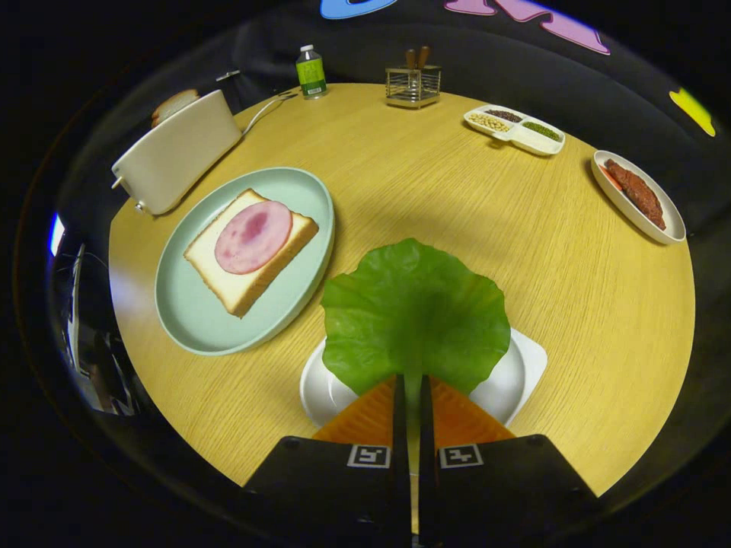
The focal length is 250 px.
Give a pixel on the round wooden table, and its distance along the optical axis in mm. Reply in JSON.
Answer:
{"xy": [456, 197], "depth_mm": 230}

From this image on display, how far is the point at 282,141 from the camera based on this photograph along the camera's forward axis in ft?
1.185

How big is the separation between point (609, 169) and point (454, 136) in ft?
0.825

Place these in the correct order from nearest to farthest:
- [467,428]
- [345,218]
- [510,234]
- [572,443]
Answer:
[467,428] < [572,443] < [510,234] < [345,218]

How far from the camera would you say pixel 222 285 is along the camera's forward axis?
0.620 feet

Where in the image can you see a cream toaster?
(177, 156)

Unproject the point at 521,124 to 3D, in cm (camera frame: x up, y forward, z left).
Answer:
(28.4, 26.9, -22.8)

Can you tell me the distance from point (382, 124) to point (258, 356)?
0.400 metres

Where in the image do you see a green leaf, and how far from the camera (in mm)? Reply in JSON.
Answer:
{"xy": [415, 308], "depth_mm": 137}

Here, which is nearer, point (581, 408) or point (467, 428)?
point (467, 428)

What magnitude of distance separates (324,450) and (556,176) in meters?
0.370

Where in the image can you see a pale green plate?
(200, 320)

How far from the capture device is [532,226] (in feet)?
0.646

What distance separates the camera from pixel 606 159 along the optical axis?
215 millimetres

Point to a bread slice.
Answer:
(174,103)

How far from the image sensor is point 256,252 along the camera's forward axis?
0.641 feet

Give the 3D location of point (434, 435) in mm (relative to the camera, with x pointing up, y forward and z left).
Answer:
(-68, 71, -22)

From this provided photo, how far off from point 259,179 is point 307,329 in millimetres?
197

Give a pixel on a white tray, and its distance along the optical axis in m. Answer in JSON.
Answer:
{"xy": [524, 365], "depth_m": 0.129}

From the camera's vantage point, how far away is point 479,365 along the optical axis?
11.9 centimetres

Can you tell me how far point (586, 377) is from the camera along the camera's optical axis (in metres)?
0.121

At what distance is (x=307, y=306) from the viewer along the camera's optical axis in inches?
7.72
